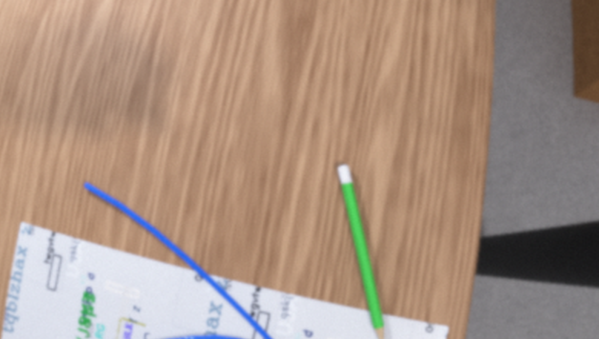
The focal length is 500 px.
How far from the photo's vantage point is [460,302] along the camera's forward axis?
316 millimetres

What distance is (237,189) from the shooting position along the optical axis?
338mm

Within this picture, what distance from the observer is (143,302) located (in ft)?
1.071

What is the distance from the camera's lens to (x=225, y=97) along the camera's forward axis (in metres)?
0.350

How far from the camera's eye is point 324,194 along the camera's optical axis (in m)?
0.334

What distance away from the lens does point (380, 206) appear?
331 millimetres

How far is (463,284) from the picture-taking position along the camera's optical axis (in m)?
0.319

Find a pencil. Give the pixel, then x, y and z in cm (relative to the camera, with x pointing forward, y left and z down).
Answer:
(361, 252), at (31.8, -4.1, 5.4)
